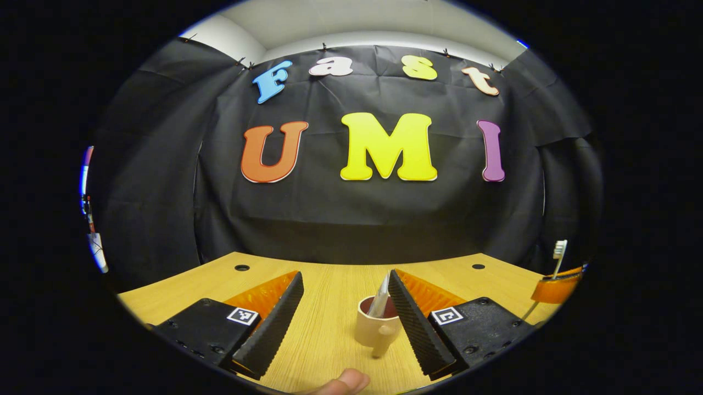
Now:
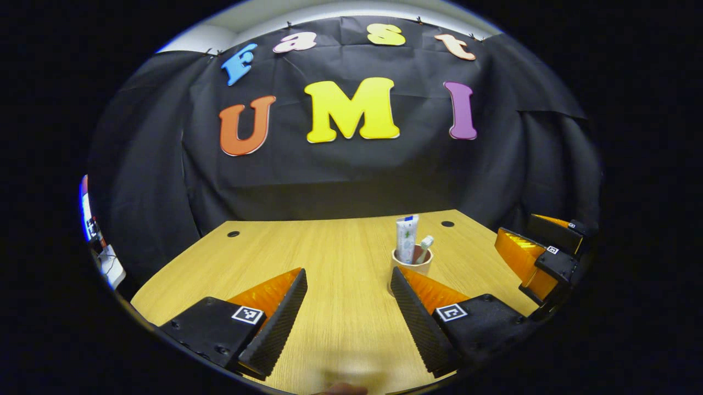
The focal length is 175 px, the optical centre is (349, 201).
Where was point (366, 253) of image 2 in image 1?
hidden
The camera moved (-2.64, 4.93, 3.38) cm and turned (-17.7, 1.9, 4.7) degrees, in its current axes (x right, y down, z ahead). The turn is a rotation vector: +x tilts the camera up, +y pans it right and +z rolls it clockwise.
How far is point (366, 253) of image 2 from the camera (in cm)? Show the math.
In image 1: hidden, so can't triangulate
Estimated depth ≈ 48.5 cm
